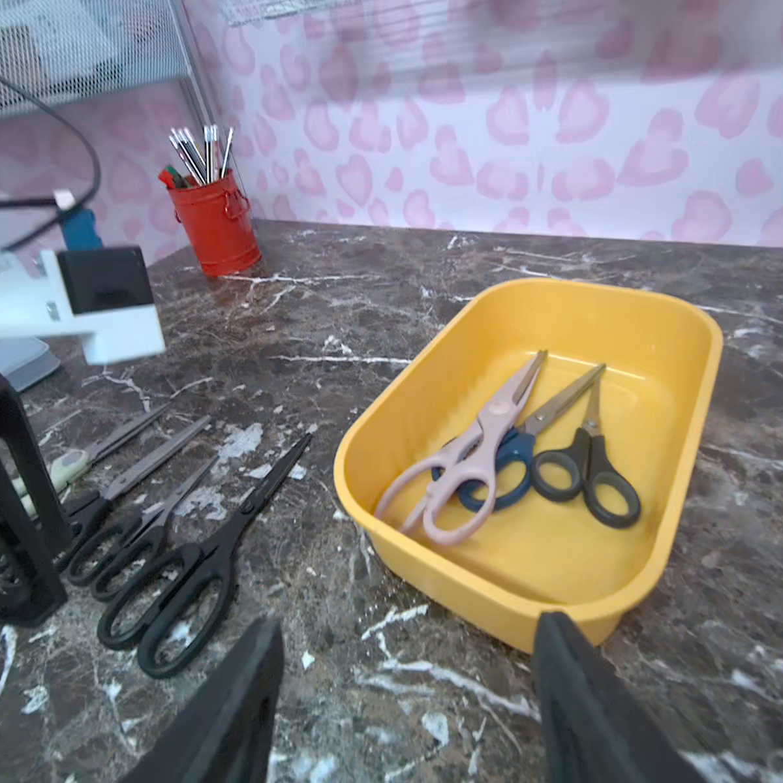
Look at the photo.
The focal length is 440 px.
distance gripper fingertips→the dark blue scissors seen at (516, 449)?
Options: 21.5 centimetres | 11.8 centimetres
21.5 centimetres
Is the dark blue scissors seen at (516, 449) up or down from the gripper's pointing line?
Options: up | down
down
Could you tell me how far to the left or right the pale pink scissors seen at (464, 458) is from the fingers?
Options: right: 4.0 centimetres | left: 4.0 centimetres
right: 4.0 centimetres
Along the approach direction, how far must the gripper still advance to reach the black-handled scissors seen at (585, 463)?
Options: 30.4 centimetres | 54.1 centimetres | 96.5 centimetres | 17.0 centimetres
17.0 centimetres
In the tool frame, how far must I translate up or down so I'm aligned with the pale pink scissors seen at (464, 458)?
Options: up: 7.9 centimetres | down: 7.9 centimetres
down: 7.9 centimetres
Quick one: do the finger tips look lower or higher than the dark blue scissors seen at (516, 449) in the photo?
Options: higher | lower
lower
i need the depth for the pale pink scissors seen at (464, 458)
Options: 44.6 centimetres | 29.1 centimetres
29.1 centimetres
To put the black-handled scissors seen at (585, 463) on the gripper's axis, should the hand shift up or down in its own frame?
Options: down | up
down
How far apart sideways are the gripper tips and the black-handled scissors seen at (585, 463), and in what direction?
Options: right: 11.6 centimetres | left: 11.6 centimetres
right: 11.6 centimetres
